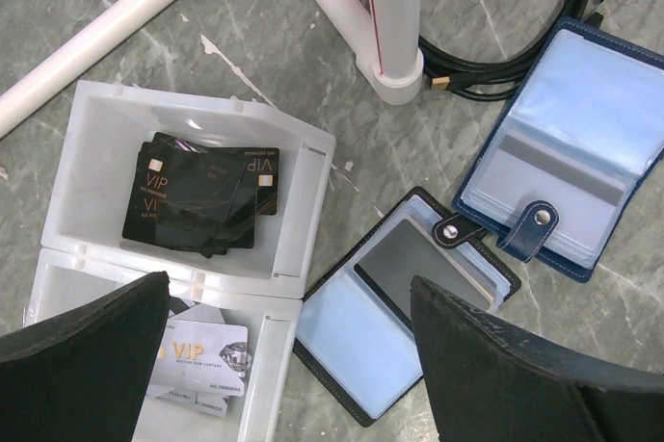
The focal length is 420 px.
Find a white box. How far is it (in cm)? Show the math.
Position in the image: (251, 281)
Endpoints: (42, 250), (300, 304)
Span in pixels = sqrt((300 - 42)^2 + (304 - 250)^2) = 264 px
Real span ≈ 18.4 cm
Distance from the camera = focal length * real span / span in pixels = 420 * 18.4 / 264 = 29.3 cm
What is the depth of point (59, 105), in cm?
38.6
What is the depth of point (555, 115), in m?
0.287
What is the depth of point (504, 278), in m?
0.294
